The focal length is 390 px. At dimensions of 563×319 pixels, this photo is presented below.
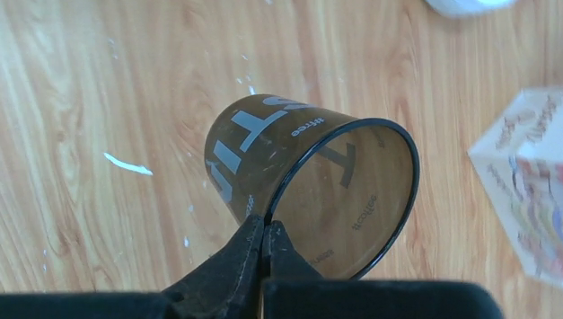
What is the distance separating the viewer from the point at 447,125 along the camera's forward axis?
39.9 cm

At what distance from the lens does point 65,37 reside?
0.244 metres

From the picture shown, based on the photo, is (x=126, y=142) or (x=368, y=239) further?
(x=126, y=142)

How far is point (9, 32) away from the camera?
0.757 feet

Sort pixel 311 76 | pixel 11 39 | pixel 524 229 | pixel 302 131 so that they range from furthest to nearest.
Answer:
pixel 524 229
pixel 311 76
pixel 11 39
pixel 302 131

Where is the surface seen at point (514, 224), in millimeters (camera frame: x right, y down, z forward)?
(266, 74, 435)

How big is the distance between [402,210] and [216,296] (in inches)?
5.05

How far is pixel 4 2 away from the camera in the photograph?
0.750 ft

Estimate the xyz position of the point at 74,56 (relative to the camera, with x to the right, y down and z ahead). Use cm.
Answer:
(-13.2, -6.6, 24.7)

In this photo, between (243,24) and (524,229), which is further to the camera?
(524,229)

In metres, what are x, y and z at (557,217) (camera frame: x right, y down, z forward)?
(0.270, 0.057, 0.372)

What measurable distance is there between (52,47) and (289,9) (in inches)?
6.73

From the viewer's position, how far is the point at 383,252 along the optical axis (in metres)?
0.182

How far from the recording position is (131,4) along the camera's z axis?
25.9cm

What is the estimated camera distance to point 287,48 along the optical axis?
31.2 cm

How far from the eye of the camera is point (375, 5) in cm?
34.5

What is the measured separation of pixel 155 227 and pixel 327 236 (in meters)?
0.144

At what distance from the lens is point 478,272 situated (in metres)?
0.448

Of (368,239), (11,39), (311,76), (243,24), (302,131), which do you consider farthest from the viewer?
(311,76)

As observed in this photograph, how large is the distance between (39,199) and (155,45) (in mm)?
127

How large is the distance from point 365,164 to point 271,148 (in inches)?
2.22

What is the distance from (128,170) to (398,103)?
24.6cm

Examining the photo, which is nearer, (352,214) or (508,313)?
(352,214)
